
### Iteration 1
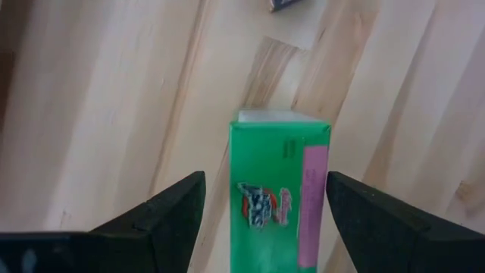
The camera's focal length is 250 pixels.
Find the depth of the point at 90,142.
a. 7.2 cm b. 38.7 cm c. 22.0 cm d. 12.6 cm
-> c
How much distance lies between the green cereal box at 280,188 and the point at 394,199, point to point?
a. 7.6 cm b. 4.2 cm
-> b

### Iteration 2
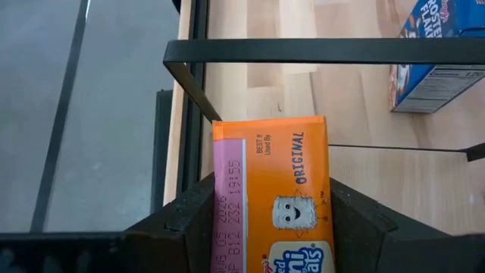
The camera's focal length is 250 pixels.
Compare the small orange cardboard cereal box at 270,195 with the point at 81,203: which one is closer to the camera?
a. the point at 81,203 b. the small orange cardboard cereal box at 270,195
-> b
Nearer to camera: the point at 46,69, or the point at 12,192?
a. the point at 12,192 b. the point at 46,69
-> a
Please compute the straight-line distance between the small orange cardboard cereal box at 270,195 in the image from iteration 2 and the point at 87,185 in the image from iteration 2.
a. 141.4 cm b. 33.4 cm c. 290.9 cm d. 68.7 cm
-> a
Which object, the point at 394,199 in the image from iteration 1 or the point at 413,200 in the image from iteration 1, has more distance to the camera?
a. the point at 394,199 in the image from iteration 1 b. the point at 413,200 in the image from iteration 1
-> b
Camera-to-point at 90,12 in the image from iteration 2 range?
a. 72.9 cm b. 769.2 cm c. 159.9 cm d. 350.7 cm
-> c
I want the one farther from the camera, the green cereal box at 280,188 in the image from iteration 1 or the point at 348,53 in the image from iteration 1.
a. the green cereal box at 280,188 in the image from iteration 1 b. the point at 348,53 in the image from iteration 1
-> b
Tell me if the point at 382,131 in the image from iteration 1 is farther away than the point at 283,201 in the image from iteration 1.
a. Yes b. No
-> a
